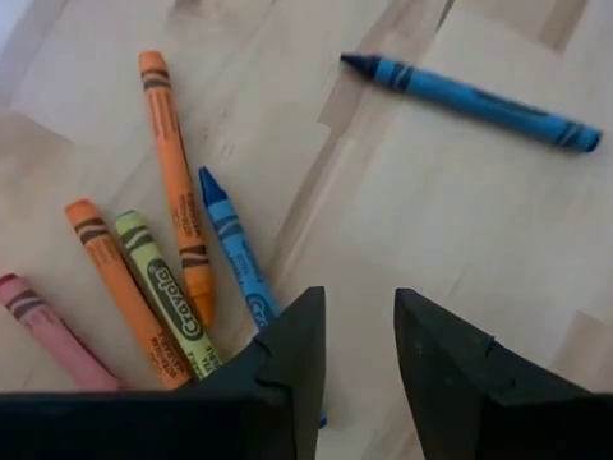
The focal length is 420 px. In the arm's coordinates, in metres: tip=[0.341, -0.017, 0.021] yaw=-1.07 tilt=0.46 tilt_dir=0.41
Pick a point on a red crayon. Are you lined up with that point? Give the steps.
Red crayon: pixel (12, 291)
Going straight down, the gripper lands at: (351, 300)
Gap right in the picture ≈ -0.108 m
Gap up in the picture ≈ 0.003 m
Picture right, in the arm's axes = (cos(yaw), sin(yaw)) = (cos(-1.07), sin(-1.07)) = (0.480, -0.877)
Picture up, in the arm's axes = (-sin(yaw), cos(yaw)) = (0.877, 0.480)
Move = gap right × picture right + gap up × picture up = -0.108 × (0.480, -0.877) + 0.003 × (0.877, 0.480) = (-0.049, 0.096) m
Target = tip + move = (0.341, -0.017) + (-0.049, 0.096) = (0.292, 0.079) m
Distance to move = √((-0.049)² + 0.096²) = 0.108 m
Lined up (within 0.02 m)? 0.108 ≥ 0.02, so no
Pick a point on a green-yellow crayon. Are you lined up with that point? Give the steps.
Green-yellow crayon: pixel (171, 306)
Going straight down, the gripper lands at: (351, 300)
Gap right in the picture ≈ -0.057 m
Gap up in the picture ≈ -0.001 m
Picture right, in the arm's axes = (cos(yaw), sin(yaw)) = (cos(-1.07), sin(-1.07)) = (0.480, -0.877)
Picture up, in the arm's axes = (-sin(yaw), cos(yaw)) = (0.877, 0.480)
Move = gap right × picture right + gap up × picture up = -0.057 × (0.480, -0.877) + (-0.001) × (0.877, 0.480) = (-0.028, 0.050) m
Target = tip + move = (0.341, -0.017) + (-0.028, 0.050) = (0.313, 0.033) m
Distance to move = √((-0.028)² + 0.050²) = 0.057 m
Lined up (within 0.02 m)? 0.057 ≥ 0.02, so no
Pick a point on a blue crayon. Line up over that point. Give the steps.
Blue crayon: pixel (259, 298)
Going straight down, the gripper lands at: (351, 300)
Gap right in the picture ≈ -0.030 m
Gap up in the picture ≈ 0.002 m
Picture right, in the arm's axes = (cos(yaw), sin(yaw)) = (cos(-1.07), sin(-1.07)) = (0.480, -0.877)
Picture up, in the arm's axes = (-sin(yaw), cos(yaw)) = (0.877, 0.480)
Move = gap right × picture right + gap up × picture up = -0.030 × (0.480, -0.877) + 0.002 × (0.877, 0.480) = (-0.013, 0.027) m
Target = tip + move = (0.341, -0.017) + (-0.013, 0.027) = (0.328, 0.010) m
Distance to move = √((-0.013)² + 0.027²) = 0.030 m
Already lined up (within 0.02 m)? 0.030 ≥ 0.02, so no
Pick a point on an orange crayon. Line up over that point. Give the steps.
Orange crayon: pixel (151, 61)
Going straight down, the gripper lands at: (351, 300)
Gap right in the picture ≈ -0.066 m
Gap up in the picture ≈ 0.079 m
Picture right, in the arm's axes = (cos(yaw), sin(yaw)) = (cos(-1.07), sin(-1.07)) = (0.480, -0.877)
Picture up, in the arm's axes = (-sin(yaw), cos(yaw)) = (0.877, 0.480)
Move = gap right × picture right + gap up × picture up = -0.066 × (0.480, -0.877) + 0.079 × (0.877, 0.480) = (0.038, 0.096) m
Target = tip + move = (0.341, -0.017) + (0.038, 0.096) = (0.379, 0.079) m
Distance to move = √(0.038² + 0.096²) = 0.103 m
Already lined up (within 0.02 m)? 0.103 ≥ 0.02, so no
